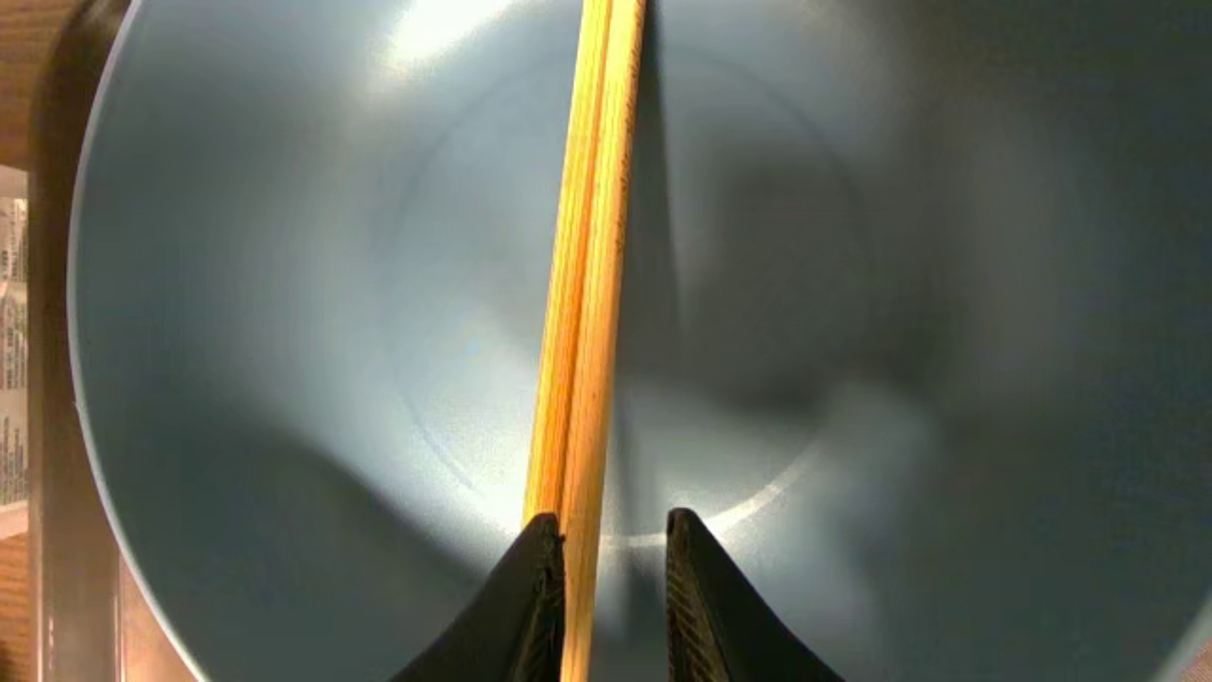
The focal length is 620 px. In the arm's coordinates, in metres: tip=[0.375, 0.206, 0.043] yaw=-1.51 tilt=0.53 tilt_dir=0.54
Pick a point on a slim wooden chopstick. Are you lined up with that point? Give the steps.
Slim wooden chopstick: at (565, 472)
Where the gripper would land: (655, 496)
Gap right in the image ≈ -0.008 m
Gap up in the image ≈ 0.012 m
Image right, in the arm's axes = (cos(yaw), sin(yaw)) = (cos(-1.51), sin(-1.51)) = (0.061, -0.998)
Image up, in the arm's axes = (-sin(yaw), cos(yaw)) = (0.998, 0.061)
Move = gap right * image right + gap up * image up = -0.008 * (0.061, -0.998) + 0.012 * (0.998, 0.061) = (0.011, 0.009) m
Target = tip + move = (0.375, 0.206) + (0.011, 0.009) = (0.386, 0.215) m
Length of the move = sqrt(0.011^2 + 0.009^2) = 0.014 m
Lined up (within 0.02 m)? 0.014 < 0.02, so yes
